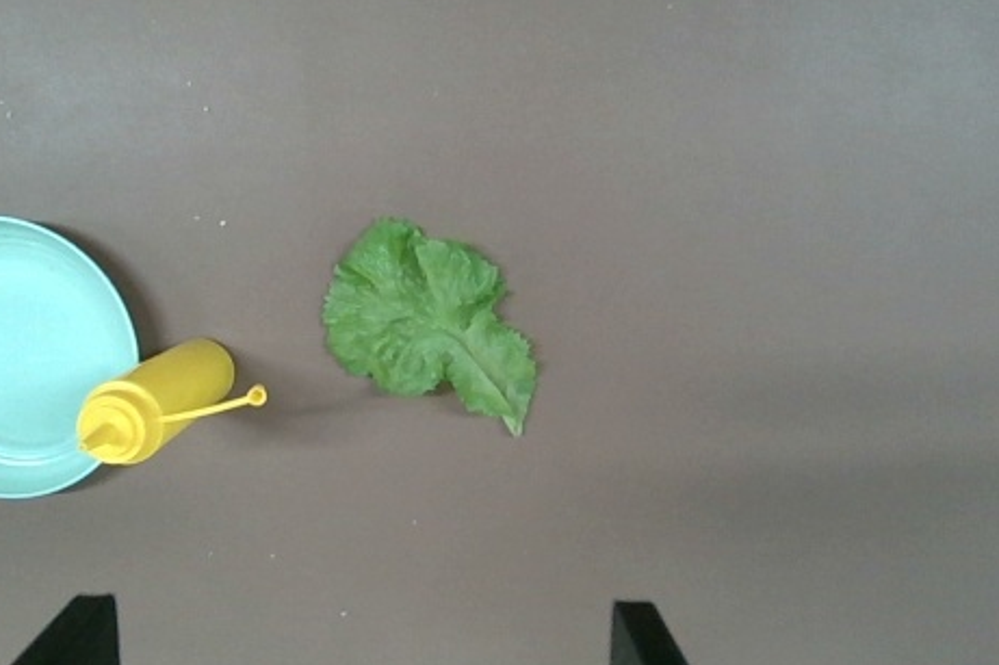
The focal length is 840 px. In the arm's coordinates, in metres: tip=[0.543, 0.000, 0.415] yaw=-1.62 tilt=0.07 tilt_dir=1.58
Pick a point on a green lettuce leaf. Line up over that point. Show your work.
Green lettuce leaf: at (410, 321)
Spot straight below the gripper: (446, 332)
Error right in the image ≈ -0.024 m
Error up in the image ≈ 0.008 m
Image right, in the arm's axes = (cos(yaw), sin(yaw)) = (cos(-1.62), sin(-1.62)) = (-0.049, -0.999)
Image up, in the arm's axes = (-sin(yaw), cos(yaw)) = (0.999, -0.049)
Move = error right × image right + error up × image up = -0.024 × (-0.049, -0.999) + 0.008 × (0.999, -0.049) = (0.009, 0.024) m
New position = tip + move = (0.543, 0.000) + (0.009, 0.024) = (0.552, 0.024) m
Distance to move = √(0.009² + 0.024²) = 0.026 m
Lined up to begin with (within 0.02 m)? 0.026 ≥ 0.02, so no
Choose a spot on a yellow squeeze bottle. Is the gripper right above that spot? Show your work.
Yellow squeeze bottle: at (146, 408)
Spot straight below the gripper: (446, 332)
Error right in the image ≈ -0.156 m
Error up in the image ≈ -0.022 m
Image right, in the arm's axes = (cos(yaw), sin(yaw)) = (cos(-1.62), sin(-1.62)) = (-0.049, -0.999)
Image up, in the arm's axes = (-sin(yaw), cos(yaw)) = (0.999, -0.049)
Move = error right × image right + error up × image up = -0.156 × (-0.049, -0.999) + (-0.022) × (0.999, -0.049) = (-0.014, 0.157) m
New position = tip + move = (0.543, 0.000) + (-0.014, 0.157) = (0.529, 0.157) m
Distance to move = √((-0.014)² + 0.157²) = 0.158 m
Lined up (within 0.02 m)? 0.158 ≥ 0.02, so no
